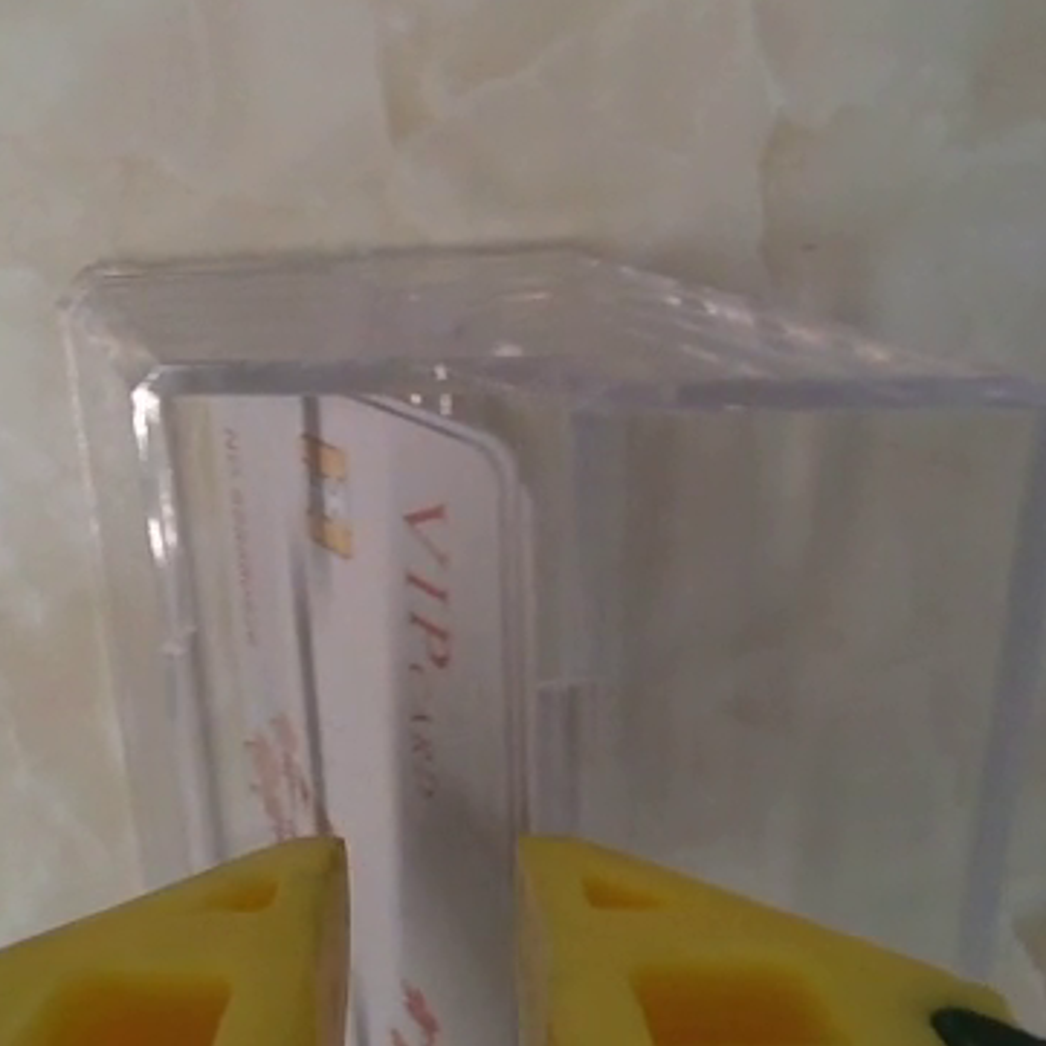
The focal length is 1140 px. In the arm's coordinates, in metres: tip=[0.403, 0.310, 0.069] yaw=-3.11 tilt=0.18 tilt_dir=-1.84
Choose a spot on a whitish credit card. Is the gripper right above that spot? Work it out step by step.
Whitish credit card: at (441, 653)
Going straight down, the gripper lands at: (426, 814)
Offset right in the image ≈ 0.002 m
Offset up in the image ≈ 0.016 m
Image right, in the arm's axes = (cos(yaw), sin(yaw)) = (cos(-3.11), sin(-3.11)) = (-1.000, -0.032)
Image up, in the arm's axes = (-sin(yaw), cos(yaw)) = (0.032, -1.000)
Move = offset right × image right + offset up × image up = 0.002 × (-1.000, -0.032) + 0.016 × (0.032, -1.000) = (-0.001, -0.016) m
Goal = tip + move = (0.403, 0.310) + (-0.001, -0.016) = (0.402, 0.294) m
Length of the move = √((-0.001)² + (-0.016)²) = 0.016 m
Lined up (within 0.02 m)? 0.016 < 0.02, so yes
